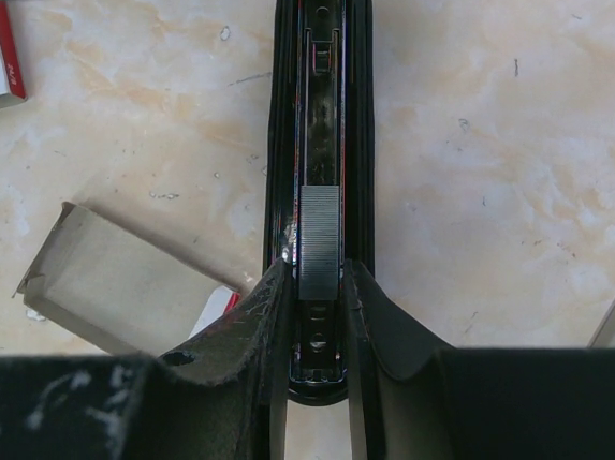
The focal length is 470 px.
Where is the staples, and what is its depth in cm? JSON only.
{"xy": [320, 241], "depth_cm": 13.9}
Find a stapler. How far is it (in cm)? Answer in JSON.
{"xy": [320, 86], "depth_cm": 14.8}
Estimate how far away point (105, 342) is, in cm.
16.9
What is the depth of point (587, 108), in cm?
17.9
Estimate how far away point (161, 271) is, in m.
0.174
